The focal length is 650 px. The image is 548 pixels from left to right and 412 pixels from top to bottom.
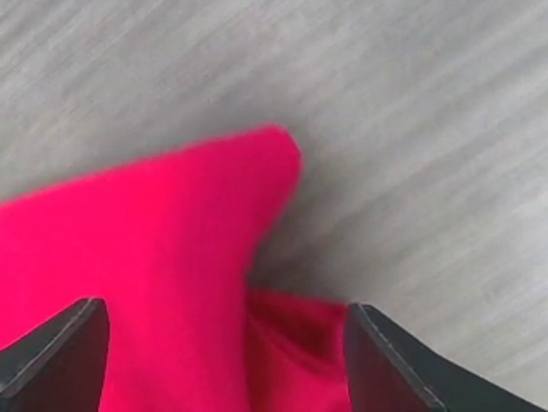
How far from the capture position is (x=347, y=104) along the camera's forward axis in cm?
20.2

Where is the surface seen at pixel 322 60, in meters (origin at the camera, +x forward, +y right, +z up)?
(0.203, 0.014, 0.044)

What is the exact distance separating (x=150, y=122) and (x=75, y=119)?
0.088ft

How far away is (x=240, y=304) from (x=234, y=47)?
0.08 meters

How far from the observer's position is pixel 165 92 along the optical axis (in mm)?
212

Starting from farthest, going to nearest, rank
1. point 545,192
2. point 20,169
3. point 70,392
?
point 20,169, point 545,192, point 70,392

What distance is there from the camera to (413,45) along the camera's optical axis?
0.20 m

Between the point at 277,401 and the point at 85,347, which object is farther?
the point at 277,401

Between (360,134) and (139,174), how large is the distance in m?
0.07

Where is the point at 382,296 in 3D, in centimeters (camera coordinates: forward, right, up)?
(20.2, 3.3, -2.8)

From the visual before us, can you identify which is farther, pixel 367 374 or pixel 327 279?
pixel 327 279

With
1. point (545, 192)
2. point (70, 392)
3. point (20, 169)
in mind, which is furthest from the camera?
point (20, 169)

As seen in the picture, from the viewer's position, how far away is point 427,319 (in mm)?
200

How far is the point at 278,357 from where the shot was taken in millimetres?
200

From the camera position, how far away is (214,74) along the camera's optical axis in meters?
0.21

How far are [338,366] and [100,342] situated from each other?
0.278 feet

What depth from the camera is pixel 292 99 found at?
0.672 ft

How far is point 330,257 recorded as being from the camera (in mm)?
204

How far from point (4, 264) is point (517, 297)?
6.56 inches

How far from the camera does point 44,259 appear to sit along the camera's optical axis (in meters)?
0.21

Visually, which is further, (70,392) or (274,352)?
(274,352)

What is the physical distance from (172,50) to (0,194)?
0.259ft

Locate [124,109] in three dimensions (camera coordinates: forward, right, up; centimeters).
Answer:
(21.4, -5.0, 3.2)
